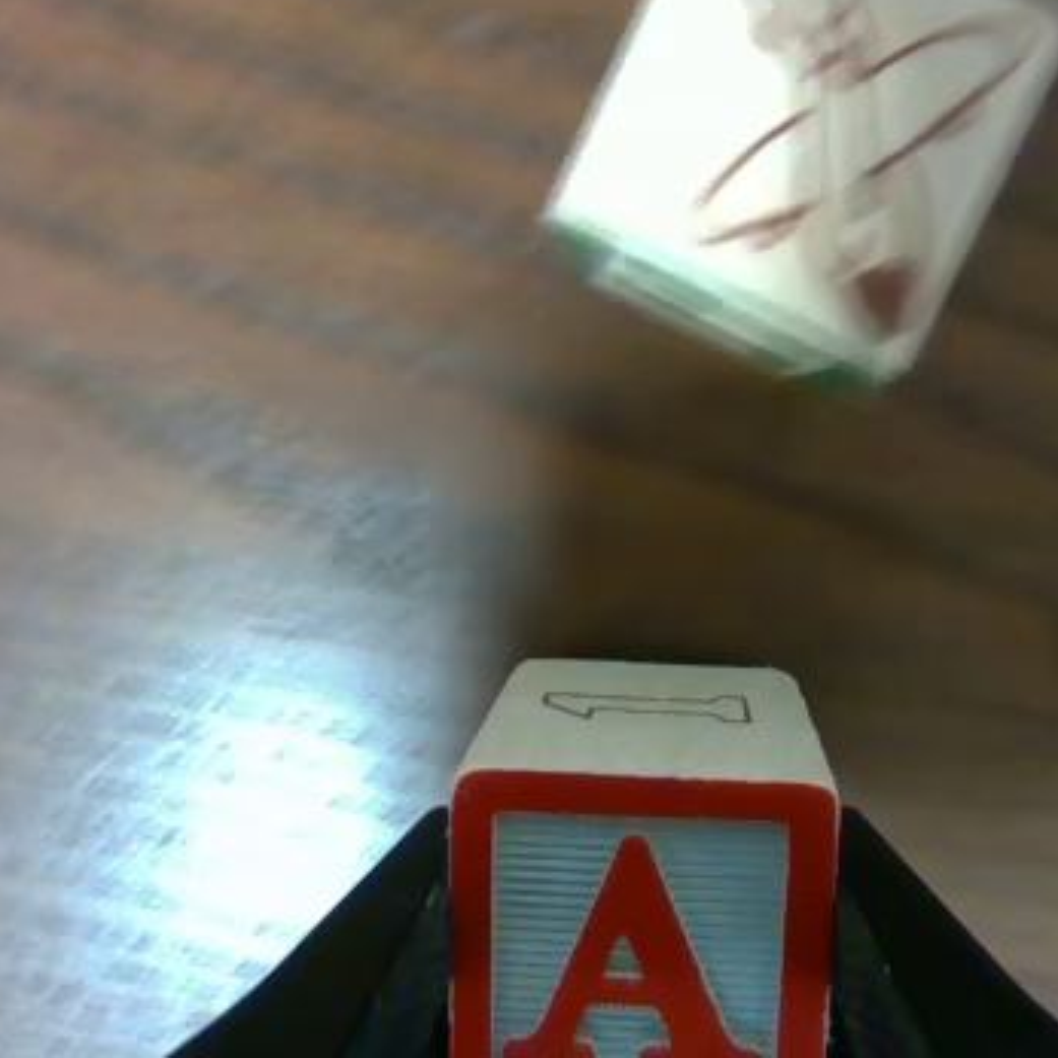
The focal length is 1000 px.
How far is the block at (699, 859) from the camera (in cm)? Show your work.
Physical size ~ 3.0 cm
Opposite edges: (452, 859), (836, 859)
Apparent size = 836 - 452 = 384 px
Depth = focal length * physical size / apparent size = 1000 * 3.0 / 384 = 7.8 cm
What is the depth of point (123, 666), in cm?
10.7
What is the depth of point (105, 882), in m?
0.110
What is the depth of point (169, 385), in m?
0.104
